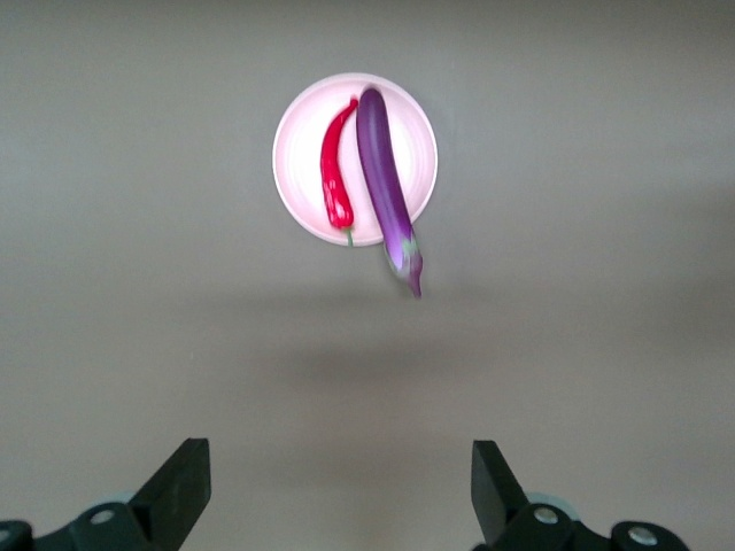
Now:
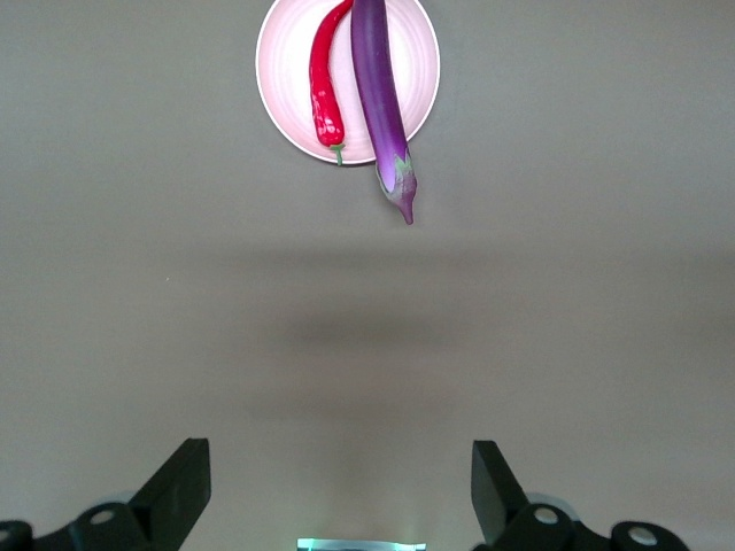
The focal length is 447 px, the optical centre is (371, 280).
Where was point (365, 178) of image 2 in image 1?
[374, 254]
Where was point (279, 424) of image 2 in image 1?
[298, 492]
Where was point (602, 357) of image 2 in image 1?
[608, 414]
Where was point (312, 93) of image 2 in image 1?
[324, 183]
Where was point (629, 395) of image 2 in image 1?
[639, 450]
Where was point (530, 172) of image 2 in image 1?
[525, 244]
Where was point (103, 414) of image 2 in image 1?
[126, 489]
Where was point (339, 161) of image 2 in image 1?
[349, 241]
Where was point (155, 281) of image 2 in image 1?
[179, 357]
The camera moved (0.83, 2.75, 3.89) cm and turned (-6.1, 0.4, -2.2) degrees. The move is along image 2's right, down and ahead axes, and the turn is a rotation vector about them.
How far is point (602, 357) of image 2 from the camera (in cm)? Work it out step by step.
In image 1: (608, 414)
Lens distortion: small
With the camera's turn undone = (608, 414) rotated by (6.1, -0.4, 2.2) degrees = (594, 372)
Parallax in y = 372 - 357 = 15 px
Pixels from centre = 372 - 280 = 92 px
Depth = (focal length * move down - pixels from centre * move ahead) / parallax = (447 * 2.75 - 92 * 3.89) / 15 = (1229.25 - 357.88) / 15 = 871.37 / 15 = 58.1 cm
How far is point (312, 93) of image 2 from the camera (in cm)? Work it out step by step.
In image 1: (324, 183)
Lens distortion: small
With the camera's turn undone = (324, 183) rotated by (6.1, -0.4, 2.2) degrees = (324, 130)
Parallax in y = 130 - 93 = 37 px
Pixels from centre = 130 - 280 = -150 px
Depth = (focal length * move down - pixels from centre * move ahead) / parallax = (447 * 2.75 - (-150) * 3.89) / 37 = (1229.25 - (-583.5)) / 37 = 1812.75 / 37 = 49.0 cm
